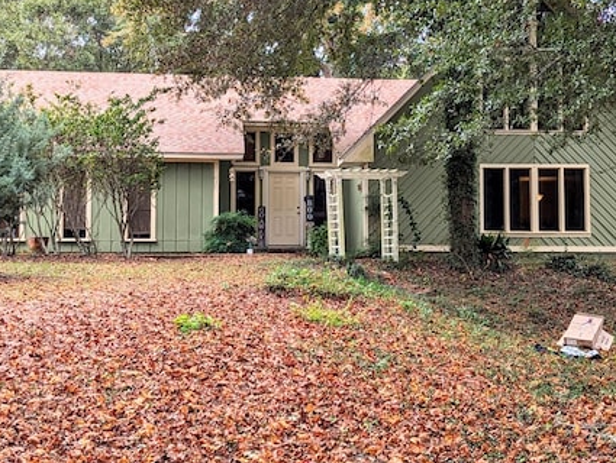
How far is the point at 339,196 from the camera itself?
13181 millimetres

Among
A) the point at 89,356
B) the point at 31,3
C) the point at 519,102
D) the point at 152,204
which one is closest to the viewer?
the point at 89,356

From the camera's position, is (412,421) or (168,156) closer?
(412,421)

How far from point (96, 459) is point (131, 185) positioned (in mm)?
10593

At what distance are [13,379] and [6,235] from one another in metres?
9.74

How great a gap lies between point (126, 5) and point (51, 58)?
15.7 metres

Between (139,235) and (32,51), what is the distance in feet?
39.7

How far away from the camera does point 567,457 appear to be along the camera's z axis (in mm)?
4107

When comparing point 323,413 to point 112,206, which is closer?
point 323,413

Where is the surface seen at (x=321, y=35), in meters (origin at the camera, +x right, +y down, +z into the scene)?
(0.24, -3.56, 12.44)

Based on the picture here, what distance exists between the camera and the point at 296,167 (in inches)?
640

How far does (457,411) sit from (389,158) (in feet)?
30.7

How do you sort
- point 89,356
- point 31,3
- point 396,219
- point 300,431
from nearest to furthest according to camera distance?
1. point 300,431
2. point 89,356
3. point 396,219
4. point 31,3

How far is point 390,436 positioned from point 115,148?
10.3 meters

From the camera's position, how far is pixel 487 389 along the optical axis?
5327 millimetres

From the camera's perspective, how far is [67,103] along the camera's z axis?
14470 millimetres

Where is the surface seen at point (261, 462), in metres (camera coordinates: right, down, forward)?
(-0.24, 1.23, 3.80)

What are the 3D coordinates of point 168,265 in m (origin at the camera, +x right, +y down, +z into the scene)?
(-2.40, 0.58, 12.38)

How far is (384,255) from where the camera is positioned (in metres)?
12.9

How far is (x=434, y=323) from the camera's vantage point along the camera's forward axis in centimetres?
769

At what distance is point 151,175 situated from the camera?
1386 cm

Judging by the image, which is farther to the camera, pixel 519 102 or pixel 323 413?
pixel 519 102

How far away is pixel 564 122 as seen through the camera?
8.67 metres
